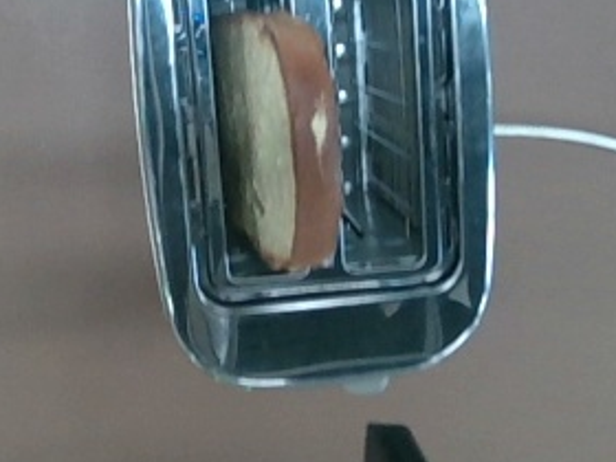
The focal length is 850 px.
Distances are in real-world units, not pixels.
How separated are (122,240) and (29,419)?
0.463 feet

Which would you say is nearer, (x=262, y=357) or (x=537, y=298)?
(x=262, y=357)

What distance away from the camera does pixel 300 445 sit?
0.615 meters

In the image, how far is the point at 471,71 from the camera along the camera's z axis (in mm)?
378

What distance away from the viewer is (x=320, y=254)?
34.5 cm

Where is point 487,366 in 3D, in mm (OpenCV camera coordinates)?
(120, 91, 623)

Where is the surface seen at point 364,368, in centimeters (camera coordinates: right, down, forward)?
(2.4, 6.2, 40.9)

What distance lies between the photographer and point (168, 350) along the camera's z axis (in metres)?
0.582

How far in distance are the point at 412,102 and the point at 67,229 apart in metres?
0.264

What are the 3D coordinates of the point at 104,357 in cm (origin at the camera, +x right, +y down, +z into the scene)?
(-13.8, 8.6, 57.6)

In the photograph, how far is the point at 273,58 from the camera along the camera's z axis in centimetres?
33.1

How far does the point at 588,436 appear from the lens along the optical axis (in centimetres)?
64.9

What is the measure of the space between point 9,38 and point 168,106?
20.9 cm

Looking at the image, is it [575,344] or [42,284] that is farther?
[575,344]

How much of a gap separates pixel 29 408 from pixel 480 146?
1.185 feet

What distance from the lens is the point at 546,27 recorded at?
56.9cm

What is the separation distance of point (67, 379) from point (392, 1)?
34.0 cm

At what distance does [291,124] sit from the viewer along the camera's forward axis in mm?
321

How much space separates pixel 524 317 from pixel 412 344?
0.233m

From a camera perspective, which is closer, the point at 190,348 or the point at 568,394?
the point at 190,348

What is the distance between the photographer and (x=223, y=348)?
1.290 feet

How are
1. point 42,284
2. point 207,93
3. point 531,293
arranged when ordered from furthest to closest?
1. point 531,293
2. point 42,284
3. point 207,93

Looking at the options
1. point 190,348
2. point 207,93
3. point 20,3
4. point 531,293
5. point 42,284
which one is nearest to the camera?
point 207,93
